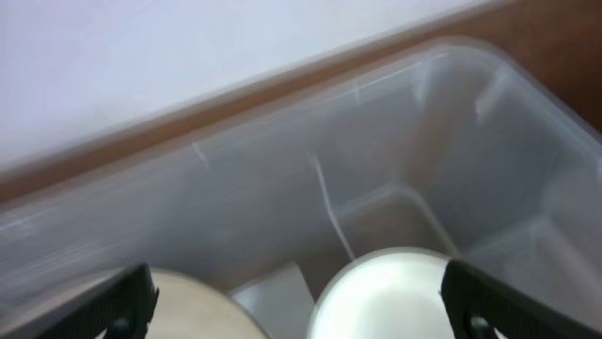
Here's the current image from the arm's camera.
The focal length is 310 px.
Q: How far is the container at pixel (429, 155) in front of your fingers, counting only the gripper's forward direction? I need it in centimetres. Number only.
A: 12.4
Q: Looking at the gripper, is the container at pixel (429, 155) off to its left or its right?
A: right
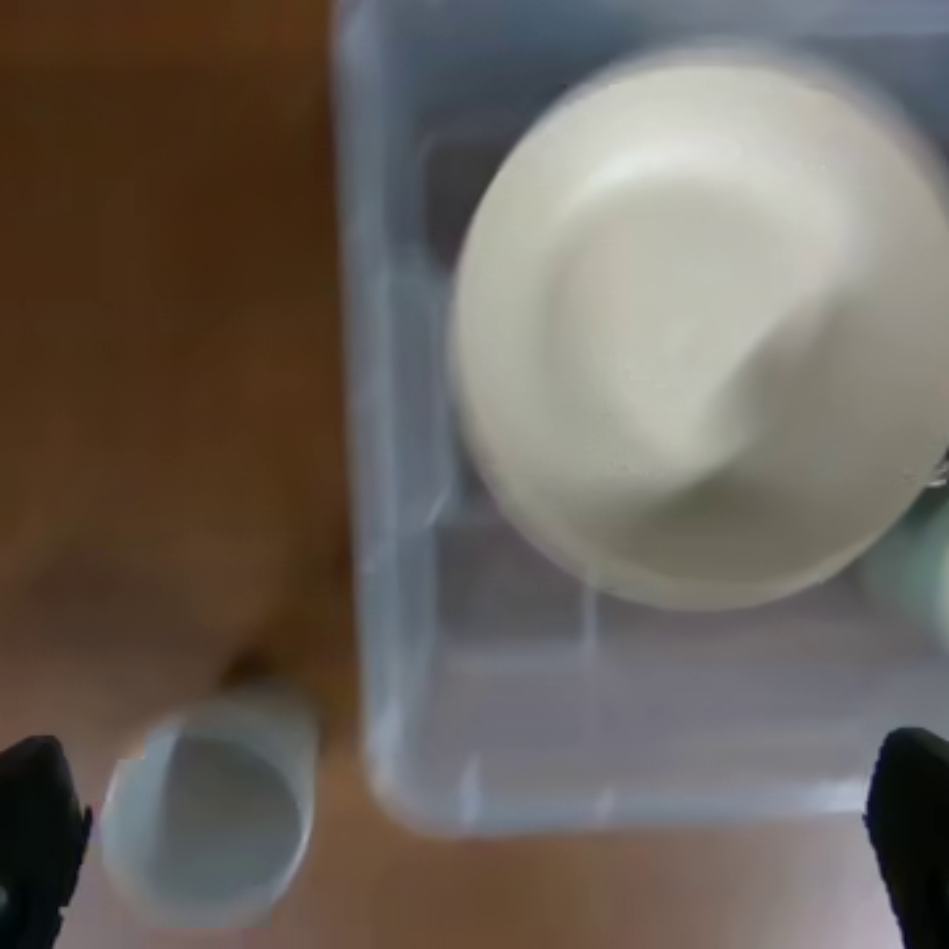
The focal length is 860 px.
Q: How far is the container at pixel (573, 710) in front of your fingers, counting only the gripper's forward direction? I need it in centimetres. Number only.
A: 24.3
Q: Looking at the gripper, is the container at pixel (573, 710) off to its left or its right?
A: right
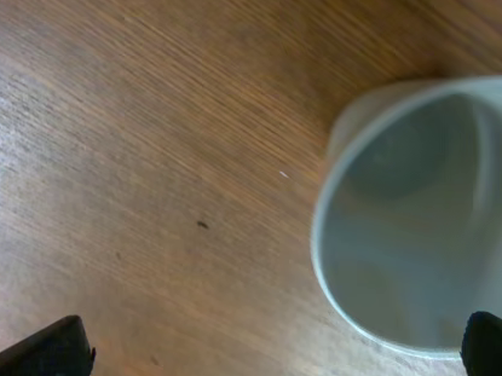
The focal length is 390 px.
Q: How far is the cup at pixel (479, 202) in front of your fingers, counting only the gripper's forward direction? I need it in centimetres. Number only.
A: 7.8
Q: Looking at the gripper, is the cup at pixel (479, 202) off to its left or its right?
A: right
